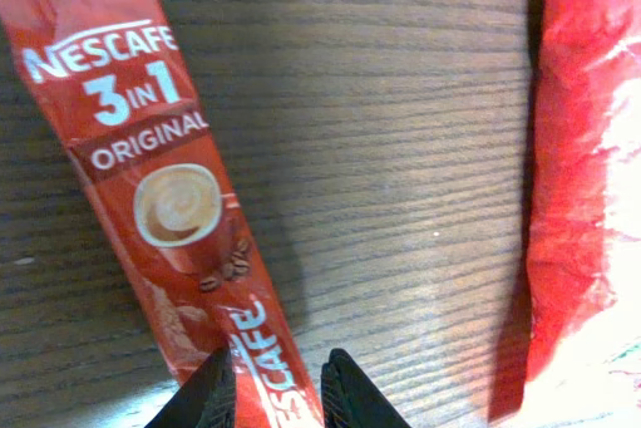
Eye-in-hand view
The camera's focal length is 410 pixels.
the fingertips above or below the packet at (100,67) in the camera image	below
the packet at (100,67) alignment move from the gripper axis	left by 3.1 cm; up by 6.6 cm
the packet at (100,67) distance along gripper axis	0.7 cm
